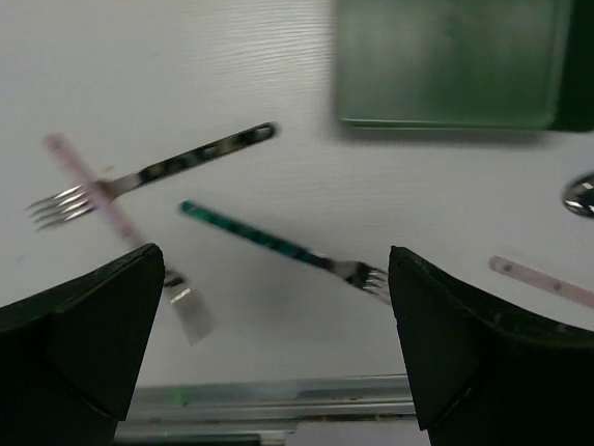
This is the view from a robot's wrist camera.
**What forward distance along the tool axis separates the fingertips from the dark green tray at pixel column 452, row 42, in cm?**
The dark green tray at pixel column 452, row 42 is 22.0 cm ahead.

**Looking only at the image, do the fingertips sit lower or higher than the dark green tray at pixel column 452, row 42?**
The fingertips are lower in the image.

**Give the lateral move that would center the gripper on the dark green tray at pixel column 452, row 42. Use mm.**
Best guess: 132 mm right.

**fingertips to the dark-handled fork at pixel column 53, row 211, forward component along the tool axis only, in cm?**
Around 14.1 cm to go.

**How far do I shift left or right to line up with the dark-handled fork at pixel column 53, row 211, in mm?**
It comes to 203 mm left.

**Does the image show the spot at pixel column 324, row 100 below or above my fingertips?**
In the image, the spot at pixel column 324, row 100 is above the fingertips.

